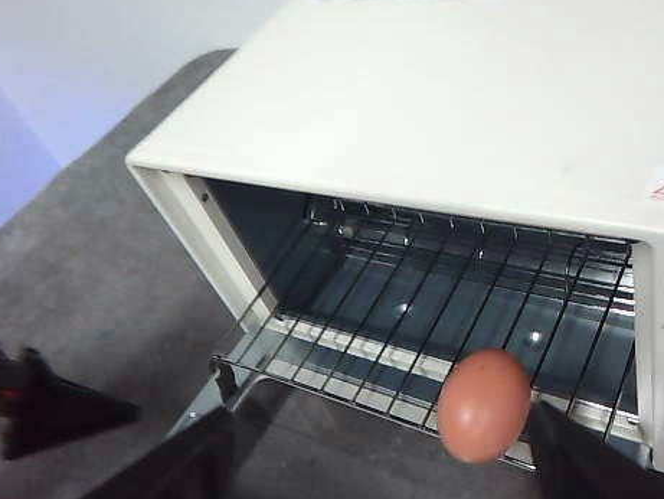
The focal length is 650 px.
To center the oven near (513, 84) on the tool axis, the gripper moves 0.065 m right and 0.041 m up.
Seen from the camera, the oven near (513, 84) lies at a depth of 0.318 m.
